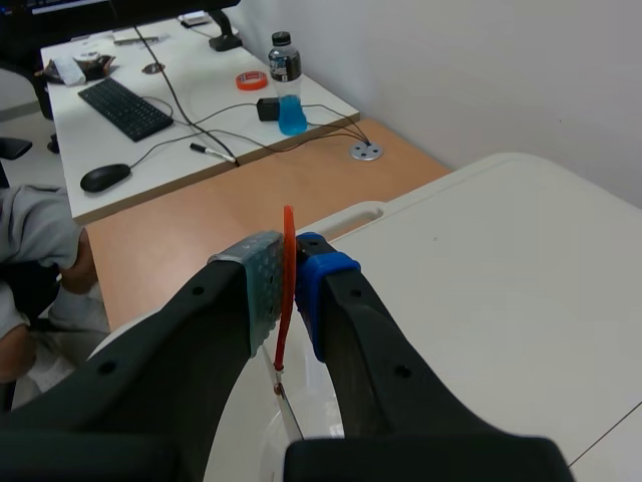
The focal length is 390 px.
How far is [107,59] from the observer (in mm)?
1323

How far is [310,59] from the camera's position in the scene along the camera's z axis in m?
1.156

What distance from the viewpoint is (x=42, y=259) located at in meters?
1.046

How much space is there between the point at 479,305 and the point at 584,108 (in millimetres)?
392

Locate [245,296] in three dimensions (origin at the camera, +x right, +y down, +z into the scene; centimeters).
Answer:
(-2.1, 1.5, 10.1)

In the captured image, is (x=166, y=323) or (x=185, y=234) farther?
(x=185, y=234)

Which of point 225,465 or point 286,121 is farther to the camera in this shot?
point 286,121

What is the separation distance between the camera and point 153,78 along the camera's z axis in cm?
124.0

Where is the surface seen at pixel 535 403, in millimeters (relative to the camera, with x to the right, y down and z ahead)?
(150, 119, 280)

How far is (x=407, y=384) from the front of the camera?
0.062m

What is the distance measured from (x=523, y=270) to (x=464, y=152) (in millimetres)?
472

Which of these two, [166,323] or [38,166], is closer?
[166,323]

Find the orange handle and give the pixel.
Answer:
(289, 226)

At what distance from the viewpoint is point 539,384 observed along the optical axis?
28.9 cm

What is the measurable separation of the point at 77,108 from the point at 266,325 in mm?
1303

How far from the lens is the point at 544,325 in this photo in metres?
0.322

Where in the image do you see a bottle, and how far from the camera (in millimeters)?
(288, 84), 879 millimeters

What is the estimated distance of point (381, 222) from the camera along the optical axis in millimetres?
416

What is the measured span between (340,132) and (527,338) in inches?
29.27

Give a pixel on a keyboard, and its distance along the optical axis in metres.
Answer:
(125, 109), 1.075 metres
